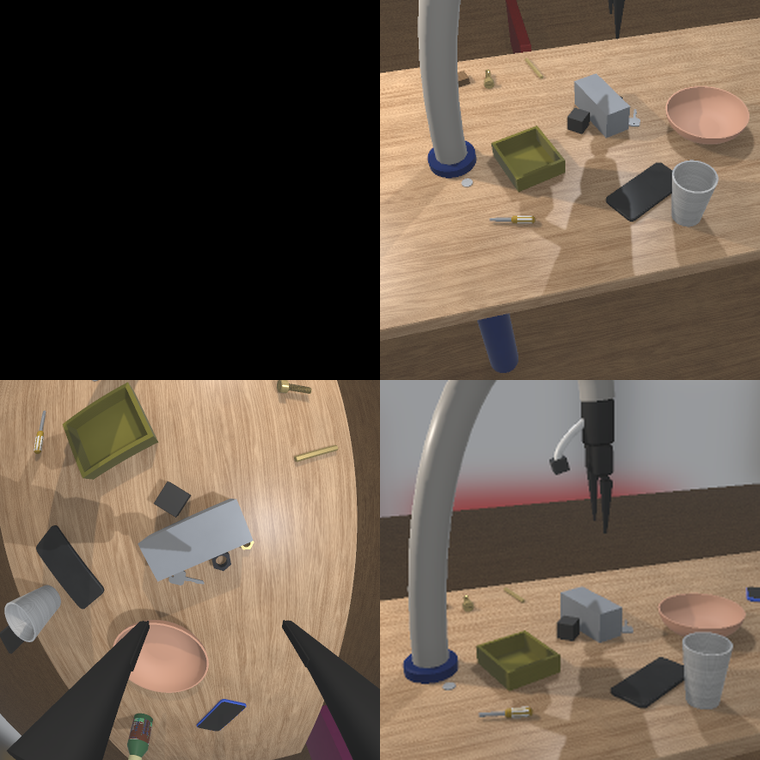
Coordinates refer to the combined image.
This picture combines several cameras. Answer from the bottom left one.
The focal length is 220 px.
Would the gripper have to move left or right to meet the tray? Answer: Left
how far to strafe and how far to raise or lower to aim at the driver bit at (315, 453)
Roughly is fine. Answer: Right by 0.16 meters; up by 0.15 meters
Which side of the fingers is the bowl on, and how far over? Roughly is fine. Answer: Left by 0.07 meters
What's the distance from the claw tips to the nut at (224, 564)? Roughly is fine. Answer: Approx. 0.19 meters
